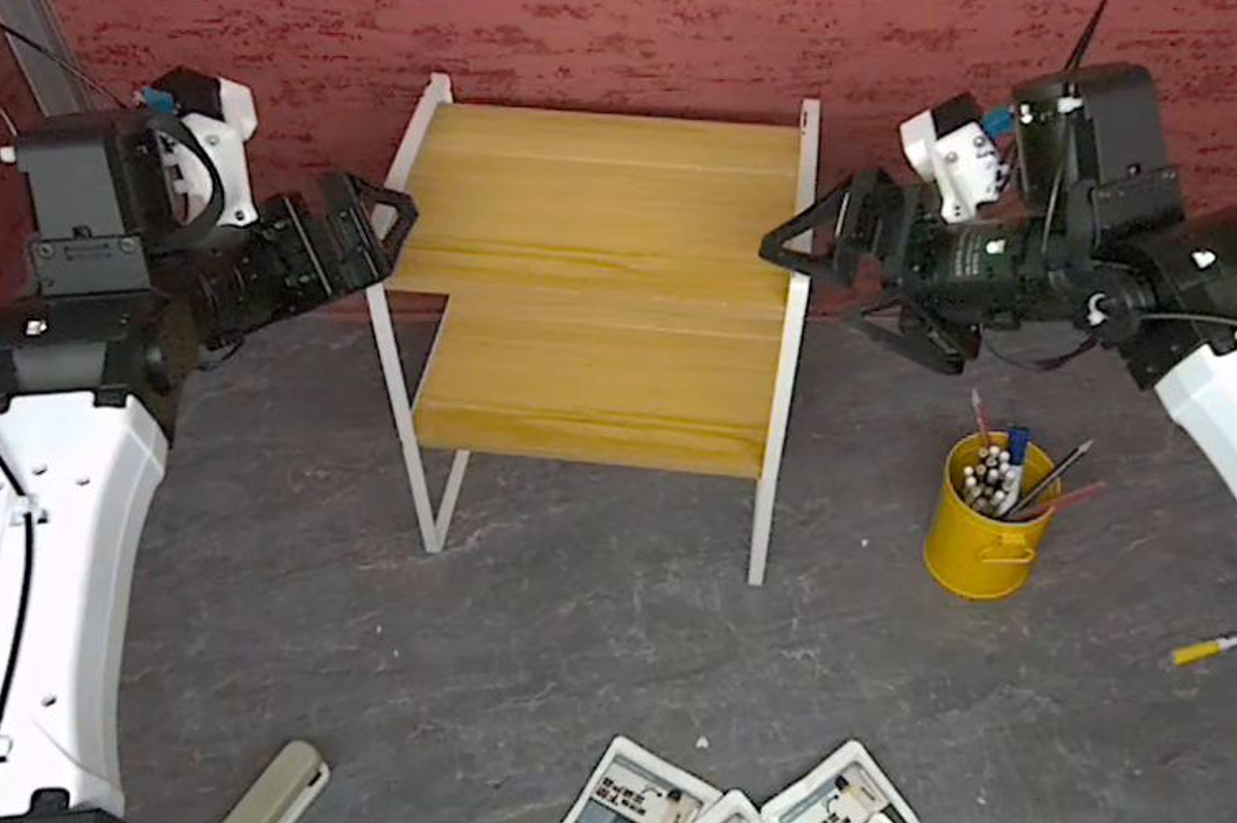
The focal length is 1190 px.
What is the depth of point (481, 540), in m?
1.067
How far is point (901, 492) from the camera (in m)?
1.104
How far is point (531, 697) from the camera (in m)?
0.969
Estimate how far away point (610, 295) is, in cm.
79.8
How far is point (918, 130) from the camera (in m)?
0.713
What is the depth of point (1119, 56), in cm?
103.4
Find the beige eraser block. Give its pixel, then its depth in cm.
(277, 805), 87.2 cm
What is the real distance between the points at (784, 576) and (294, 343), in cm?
56.0
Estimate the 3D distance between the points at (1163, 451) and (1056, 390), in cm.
11.7
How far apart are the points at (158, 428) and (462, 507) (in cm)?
54.5
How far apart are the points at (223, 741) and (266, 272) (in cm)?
45.7
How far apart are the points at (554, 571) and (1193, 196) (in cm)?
70.9
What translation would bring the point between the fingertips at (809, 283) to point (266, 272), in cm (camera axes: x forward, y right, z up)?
-8.0, -31.1, -0.4
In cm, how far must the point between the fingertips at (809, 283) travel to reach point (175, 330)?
36.8
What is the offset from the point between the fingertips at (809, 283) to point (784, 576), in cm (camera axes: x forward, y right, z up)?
29.8, 0.9, -21.8
